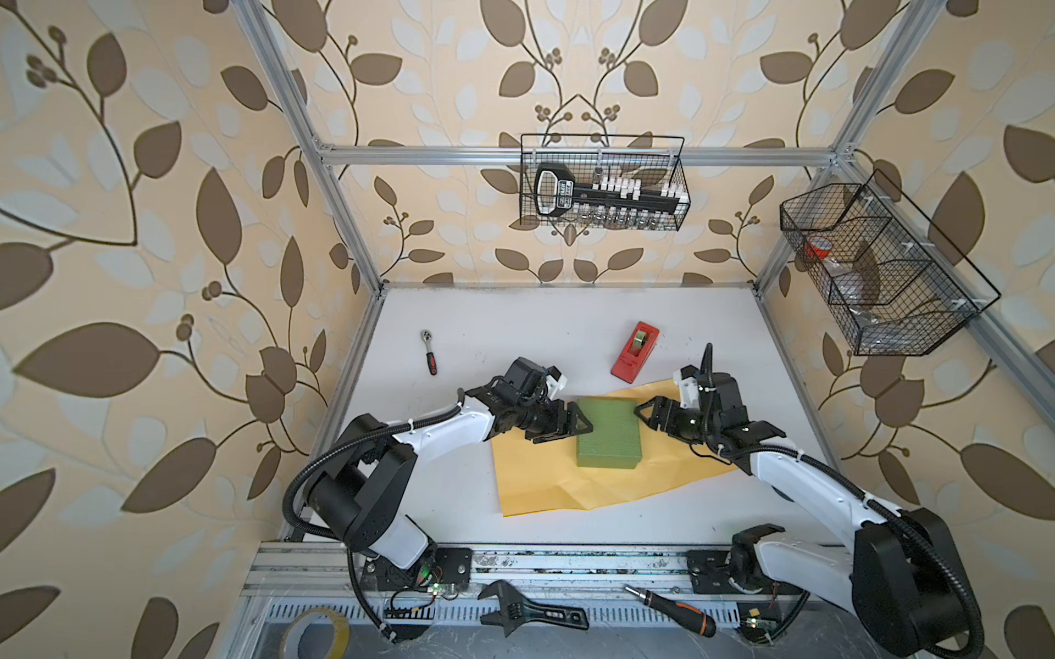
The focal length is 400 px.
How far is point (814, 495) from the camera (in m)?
0.504
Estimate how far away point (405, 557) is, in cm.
61.7
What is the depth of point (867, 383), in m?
0.880
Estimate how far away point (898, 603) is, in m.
0.400
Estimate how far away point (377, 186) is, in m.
1.015
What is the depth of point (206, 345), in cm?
64.6
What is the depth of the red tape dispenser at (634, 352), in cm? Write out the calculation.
Physical size ≈ 16.7 cm
Endpoints: (620, 381), (649, 324)
Size in the image = √((649 - 620)² + (381 - 324)²) = 64 px
Depth = focal length × physical size / size in the image = 400 × 16.7 / 64 = 104.4 cm
